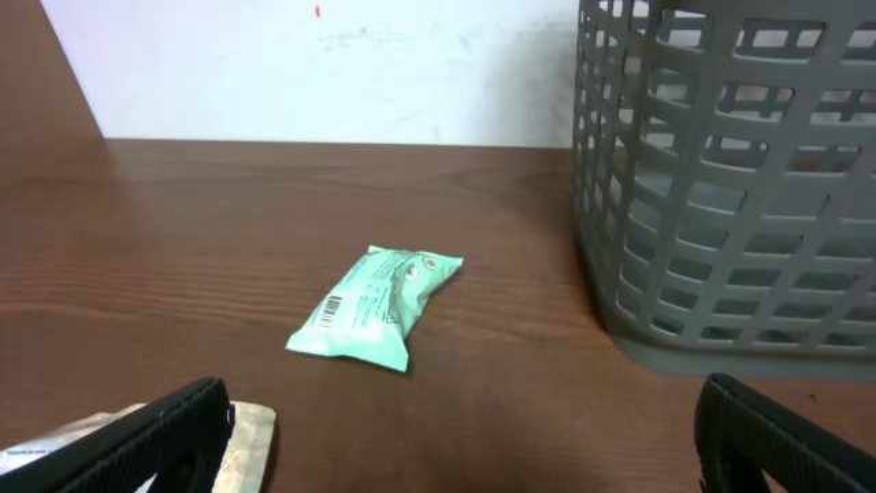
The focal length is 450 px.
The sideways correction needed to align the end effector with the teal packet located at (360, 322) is 0.052 metres left.
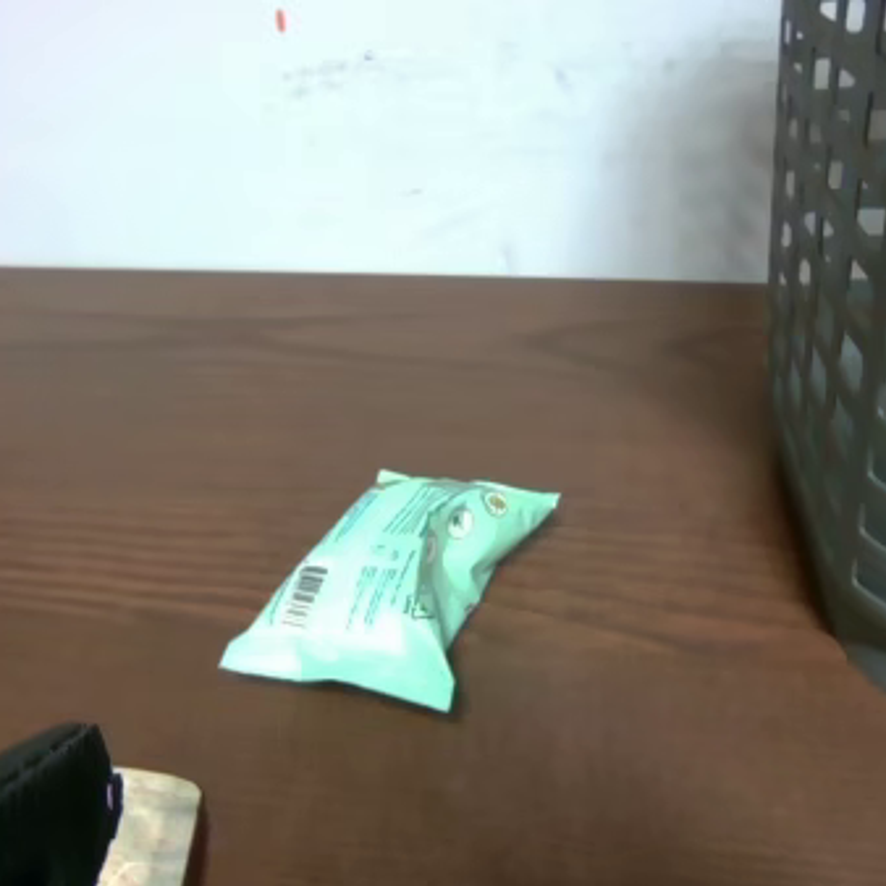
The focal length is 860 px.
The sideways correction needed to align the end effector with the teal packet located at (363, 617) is 0.052 metres left.
